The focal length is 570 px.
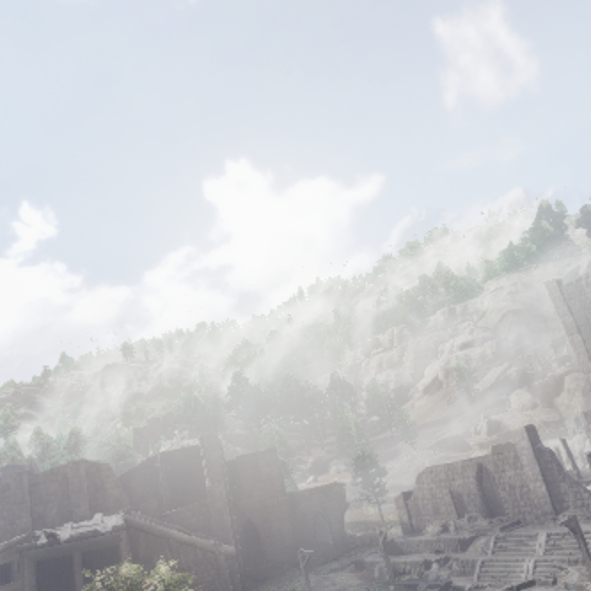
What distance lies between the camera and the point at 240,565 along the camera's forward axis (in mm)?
46515

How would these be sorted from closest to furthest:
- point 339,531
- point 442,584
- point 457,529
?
point 442,584 → point 457,529 → point 339,531

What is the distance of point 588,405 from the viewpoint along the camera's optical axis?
75.9 metres

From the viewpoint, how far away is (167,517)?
1702 inches

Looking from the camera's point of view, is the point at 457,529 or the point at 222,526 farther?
the point at 457,529

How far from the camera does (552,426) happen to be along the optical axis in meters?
79.9

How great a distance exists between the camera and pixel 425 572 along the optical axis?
1699 inches

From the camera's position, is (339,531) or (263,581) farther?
(339,531)

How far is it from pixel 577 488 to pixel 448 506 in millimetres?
11473

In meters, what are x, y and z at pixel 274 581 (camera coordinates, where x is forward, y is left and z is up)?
(51.21, 2.12, -24.69)

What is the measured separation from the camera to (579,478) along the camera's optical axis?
57.2m

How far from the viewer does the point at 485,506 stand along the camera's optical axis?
4582cm

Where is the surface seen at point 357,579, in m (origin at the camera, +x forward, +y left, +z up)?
(46.61, -4.63, -22.13)

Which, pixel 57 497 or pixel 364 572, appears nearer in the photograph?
pixel 57 497

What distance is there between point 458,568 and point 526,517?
639 centimetres

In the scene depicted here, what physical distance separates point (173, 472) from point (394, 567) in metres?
20.8

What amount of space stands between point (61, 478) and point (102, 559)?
47.9 feet

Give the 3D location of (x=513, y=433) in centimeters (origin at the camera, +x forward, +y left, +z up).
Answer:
(8298, -3009, -1907)

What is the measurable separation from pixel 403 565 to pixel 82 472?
83.0 ft

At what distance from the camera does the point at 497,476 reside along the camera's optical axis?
44.7 metres

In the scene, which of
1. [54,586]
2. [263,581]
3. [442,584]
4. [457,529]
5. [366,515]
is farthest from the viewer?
[366,515]

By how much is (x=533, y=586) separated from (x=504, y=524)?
2190 centimetres

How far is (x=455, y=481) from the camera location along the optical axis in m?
47.8
